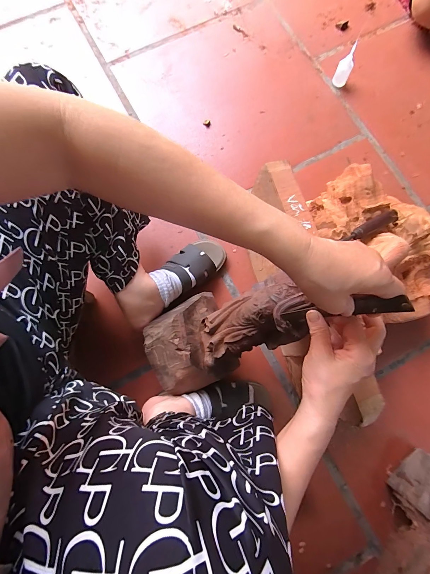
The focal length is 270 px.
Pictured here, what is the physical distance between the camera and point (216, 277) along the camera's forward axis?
2.055 feet

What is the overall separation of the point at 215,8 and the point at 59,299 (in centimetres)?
94.4

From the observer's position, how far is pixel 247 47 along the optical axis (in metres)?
0.76

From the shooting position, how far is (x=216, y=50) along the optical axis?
0.76m

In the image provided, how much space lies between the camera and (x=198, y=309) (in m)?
0.49

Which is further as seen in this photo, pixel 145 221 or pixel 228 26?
pixel 228 26

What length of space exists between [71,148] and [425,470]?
0.73m

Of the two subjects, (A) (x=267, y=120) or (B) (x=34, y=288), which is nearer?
(B) (x=34, y=288)

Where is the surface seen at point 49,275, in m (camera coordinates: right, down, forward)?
(-0.243, -0.017, 0.397)

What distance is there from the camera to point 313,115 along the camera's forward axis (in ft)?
2.36

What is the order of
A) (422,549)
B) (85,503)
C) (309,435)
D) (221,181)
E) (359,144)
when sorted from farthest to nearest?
1. (359,144)
2. (422,549)
3. (309,435)
4. (221,181)
5. (85,503)

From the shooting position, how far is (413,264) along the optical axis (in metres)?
0.55

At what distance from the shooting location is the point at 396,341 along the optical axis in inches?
23.78

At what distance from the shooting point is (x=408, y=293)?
1.716 ft

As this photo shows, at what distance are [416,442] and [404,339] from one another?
21.2 cm

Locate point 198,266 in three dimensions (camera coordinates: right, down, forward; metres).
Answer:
(-0.035, -0.043, 0.570)

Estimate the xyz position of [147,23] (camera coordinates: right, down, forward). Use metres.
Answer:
(-0.190, -0.747, 0.767)

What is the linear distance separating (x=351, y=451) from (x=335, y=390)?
0.40 meters

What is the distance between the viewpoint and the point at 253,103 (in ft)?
2.33

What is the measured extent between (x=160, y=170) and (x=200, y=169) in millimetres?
32

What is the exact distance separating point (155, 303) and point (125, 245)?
0.403ft

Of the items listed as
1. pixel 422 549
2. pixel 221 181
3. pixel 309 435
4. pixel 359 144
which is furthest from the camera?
pixel 359 144

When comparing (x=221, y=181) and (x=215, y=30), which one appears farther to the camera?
(x=215, y=30)
